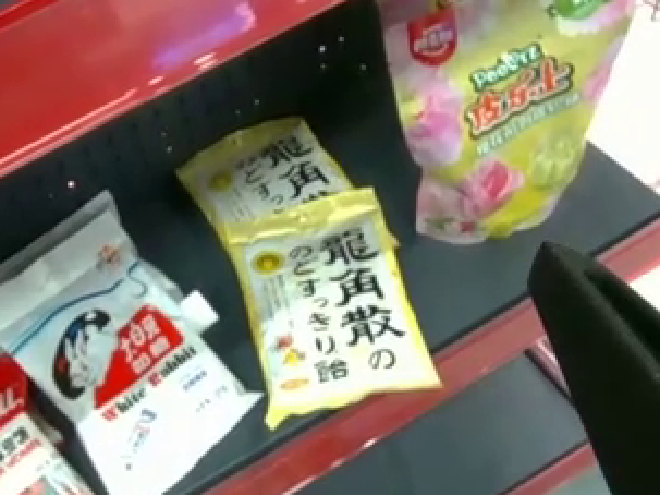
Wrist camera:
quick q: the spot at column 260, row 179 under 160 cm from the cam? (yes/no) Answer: Yes.
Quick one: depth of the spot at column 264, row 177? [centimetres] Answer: 66.2 cm.
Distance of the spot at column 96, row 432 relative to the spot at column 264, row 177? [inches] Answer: 10.8 in.
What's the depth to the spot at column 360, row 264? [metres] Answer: 0.598 m.
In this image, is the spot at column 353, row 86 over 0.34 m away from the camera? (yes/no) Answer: Yes.
